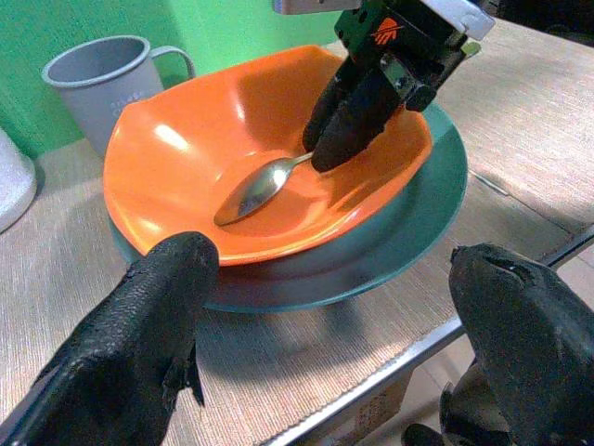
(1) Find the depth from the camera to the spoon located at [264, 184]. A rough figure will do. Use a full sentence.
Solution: Relative to the camera, the spoon located at [264, 184] sits at a depth of 25 centimetres.
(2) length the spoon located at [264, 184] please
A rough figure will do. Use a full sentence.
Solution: At full length, the spoon located at [264, 184] measures close to 7 centimetres.
